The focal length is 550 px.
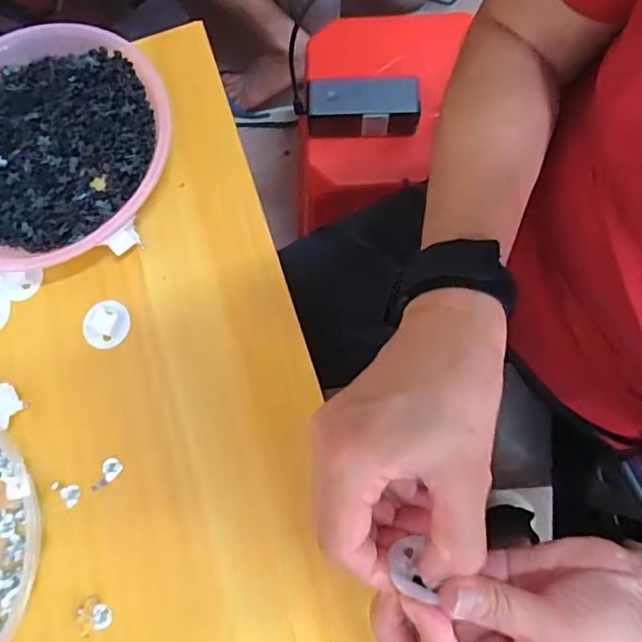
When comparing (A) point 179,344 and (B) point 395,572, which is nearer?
(B) point 395,572

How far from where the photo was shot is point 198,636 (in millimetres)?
344

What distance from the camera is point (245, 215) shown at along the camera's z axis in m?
0.40

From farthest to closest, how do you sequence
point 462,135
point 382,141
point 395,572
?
point 382,141, point 462,135, point 395,572

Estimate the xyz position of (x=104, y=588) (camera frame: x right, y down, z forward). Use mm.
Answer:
(-133, 159, 352)

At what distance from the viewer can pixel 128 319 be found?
382 mm

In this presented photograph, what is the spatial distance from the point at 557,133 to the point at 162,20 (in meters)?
0.98

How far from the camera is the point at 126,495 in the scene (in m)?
0.36

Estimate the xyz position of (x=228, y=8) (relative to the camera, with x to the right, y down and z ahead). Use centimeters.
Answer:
(-14.1, -47.7, 77.1)

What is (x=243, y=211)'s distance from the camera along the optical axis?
39.8 centimetres

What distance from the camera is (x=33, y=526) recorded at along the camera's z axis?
360 millimetres

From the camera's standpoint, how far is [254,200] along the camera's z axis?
0.40 metres

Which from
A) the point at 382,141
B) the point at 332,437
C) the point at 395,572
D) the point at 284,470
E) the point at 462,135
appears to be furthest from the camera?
the point at 382,141

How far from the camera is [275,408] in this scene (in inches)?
15.49

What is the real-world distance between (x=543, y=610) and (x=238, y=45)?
85.7 cm

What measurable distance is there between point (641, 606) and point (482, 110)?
0.25 meters

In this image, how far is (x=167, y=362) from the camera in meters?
0.39

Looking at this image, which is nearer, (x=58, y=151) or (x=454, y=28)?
(x=58, y=151)

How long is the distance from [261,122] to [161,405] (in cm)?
69.1

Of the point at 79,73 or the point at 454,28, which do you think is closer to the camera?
the point at 79,73

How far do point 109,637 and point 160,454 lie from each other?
104 mm

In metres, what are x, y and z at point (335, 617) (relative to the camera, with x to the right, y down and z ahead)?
(0.007, 0.173, 0.352)

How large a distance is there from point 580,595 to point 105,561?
26.6 centimetres
